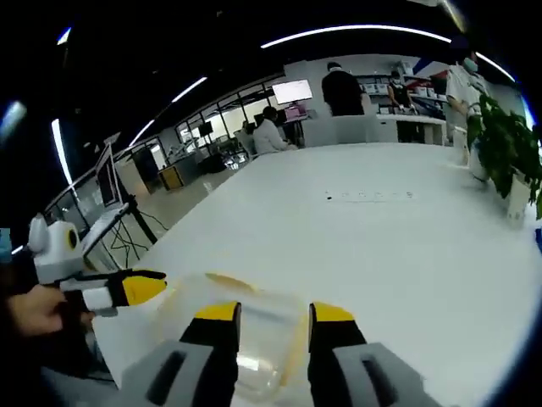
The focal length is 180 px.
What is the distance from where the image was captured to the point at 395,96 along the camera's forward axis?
2.161 m

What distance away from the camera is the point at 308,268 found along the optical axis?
261 mm

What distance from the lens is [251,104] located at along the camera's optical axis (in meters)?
4.266

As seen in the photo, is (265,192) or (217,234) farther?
(265,192)

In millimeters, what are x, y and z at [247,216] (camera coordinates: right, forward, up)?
(-61, 455, -3)

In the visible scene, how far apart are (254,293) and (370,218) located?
256mm

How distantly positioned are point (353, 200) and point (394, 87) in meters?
3.624

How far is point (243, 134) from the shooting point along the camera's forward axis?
6.876 feet

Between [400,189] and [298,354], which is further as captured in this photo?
[400,189]

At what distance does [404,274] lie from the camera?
0.190 metres

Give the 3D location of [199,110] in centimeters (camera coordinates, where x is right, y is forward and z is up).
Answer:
(-224.4, 450.5, 326.0)

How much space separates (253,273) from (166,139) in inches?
246.87

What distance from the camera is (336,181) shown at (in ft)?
1.591

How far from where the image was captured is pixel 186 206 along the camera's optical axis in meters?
2.608

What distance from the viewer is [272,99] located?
13.371ft

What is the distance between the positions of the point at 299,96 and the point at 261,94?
2.507 m

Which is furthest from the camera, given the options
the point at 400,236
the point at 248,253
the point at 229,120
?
the point at 229,120

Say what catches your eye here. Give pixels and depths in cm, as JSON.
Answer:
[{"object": "container", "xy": [254, 326], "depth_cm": 19.8}, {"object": "yellow latch", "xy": [222, 282], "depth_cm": 28.1}]
